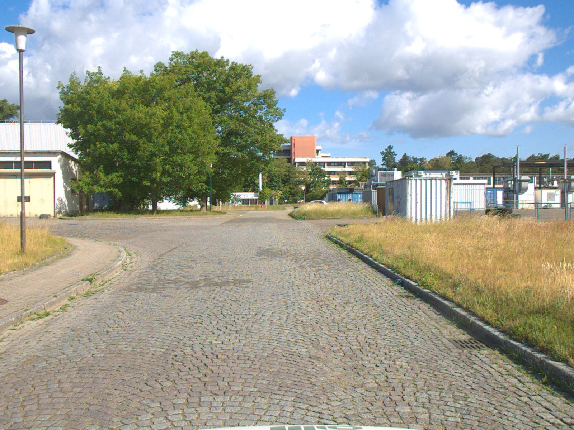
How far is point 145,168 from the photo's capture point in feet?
167

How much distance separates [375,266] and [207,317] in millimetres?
7539

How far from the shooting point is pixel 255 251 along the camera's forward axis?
1752 cm

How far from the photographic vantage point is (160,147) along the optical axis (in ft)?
164

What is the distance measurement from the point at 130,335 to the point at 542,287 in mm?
5239

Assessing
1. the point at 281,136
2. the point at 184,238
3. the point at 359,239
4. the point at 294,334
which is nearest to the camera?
the point at 294,334

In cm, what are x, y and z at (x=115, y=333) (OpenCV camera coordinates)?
(-203, 134, 686)

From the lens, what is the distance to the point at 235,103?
6500 centimetres

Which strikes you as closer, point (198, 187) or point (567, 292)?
point (567, 292)

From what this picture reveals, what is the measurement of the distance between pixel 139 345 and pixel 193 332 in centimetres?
78

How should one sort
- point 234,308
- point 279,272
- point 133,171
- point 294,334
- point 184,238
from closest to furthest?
point 294,334
point 234,308
point 279,272
point 184,238
point 133,171

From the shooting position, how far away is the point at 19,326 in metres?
7.75

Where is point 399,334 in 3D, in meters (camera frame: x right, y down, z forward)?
(1.37, 1.38, 7.06)

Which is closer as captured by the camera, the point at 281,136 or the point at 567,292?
the point at 567,292

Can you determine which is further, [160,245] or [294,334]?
[160,245]

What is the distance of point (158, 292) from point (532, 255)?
20.3ft

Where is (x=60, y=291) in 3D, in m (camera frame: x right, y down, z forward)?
(-3.88, 1.24, 9.89)

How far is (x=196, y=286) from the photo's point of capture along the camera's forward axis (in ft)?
34.2

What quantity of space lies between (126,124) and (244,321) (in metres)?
46.4

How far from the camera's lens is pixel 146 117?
50062mm

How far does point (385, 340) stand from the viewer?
6.69 metres

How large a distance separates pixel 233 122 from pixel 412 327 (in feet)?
188

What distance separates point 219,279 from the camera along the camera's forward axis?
1122 centimetres
